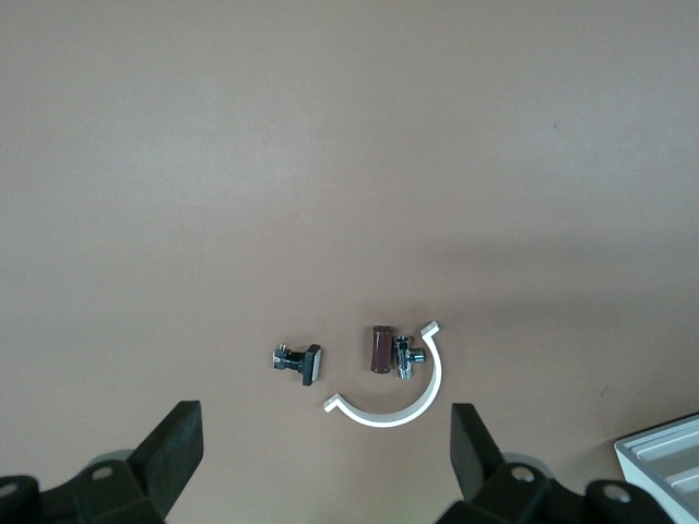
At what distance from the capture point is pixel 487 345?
59.9 centimetres

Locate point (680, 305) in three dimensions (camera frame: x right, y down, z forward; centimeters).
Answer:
(46.0, 5.4, 58.8)

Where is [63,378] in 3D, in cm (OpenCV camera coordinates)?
(-42.2, 16.3, 61.3)

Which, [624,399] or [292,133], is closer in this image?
[292,133]

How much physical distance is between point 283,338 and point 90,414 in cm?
31.4

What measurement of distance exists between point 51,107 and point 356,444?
2.050ft

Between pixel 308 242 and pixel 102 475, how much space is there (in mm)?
483

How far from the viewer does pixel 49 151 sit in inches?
22.07

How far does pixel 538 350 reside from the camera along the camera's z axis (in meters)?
0.599

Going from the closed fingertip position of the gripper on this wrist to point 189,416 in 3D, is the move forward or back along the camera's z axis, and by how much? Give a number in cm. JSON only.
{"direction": "back", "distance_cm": 2.6}

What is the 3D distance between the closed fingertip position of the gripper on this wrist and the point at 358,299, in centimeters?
42.6

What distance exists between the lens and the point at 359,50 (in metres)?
0.537

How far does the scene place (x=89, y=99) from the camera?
1.802 ft

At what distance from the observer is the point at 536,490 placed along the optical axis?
98 millimetres

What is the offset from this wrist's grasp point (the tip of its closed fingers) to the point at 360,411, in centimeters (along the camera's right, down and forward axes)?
(2.2, 14.8, 45.2)

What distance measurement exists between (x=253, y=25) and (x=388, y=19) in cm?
17.0

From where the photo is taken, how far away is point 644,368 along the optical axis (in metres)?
0.603

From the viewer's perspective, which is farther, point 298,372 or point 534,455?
point 534,455

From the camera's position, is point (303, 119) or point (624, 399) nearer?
point (303, 119)

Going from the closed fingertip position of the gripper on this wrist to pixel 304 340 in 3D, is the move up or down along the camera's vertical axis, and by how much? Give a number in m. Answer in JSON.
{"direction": "down", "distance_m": 0.042}

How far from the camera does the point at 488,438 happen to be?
0.406 feet

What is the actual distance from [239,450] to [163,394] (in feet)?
0.458

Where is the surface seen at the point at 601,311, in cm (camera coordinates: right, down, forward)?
(34.8, 6.3, 58.9)

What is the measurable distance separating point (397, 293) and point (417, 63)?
0.301 metres

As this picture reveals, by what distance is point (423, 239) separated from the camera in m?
0.575
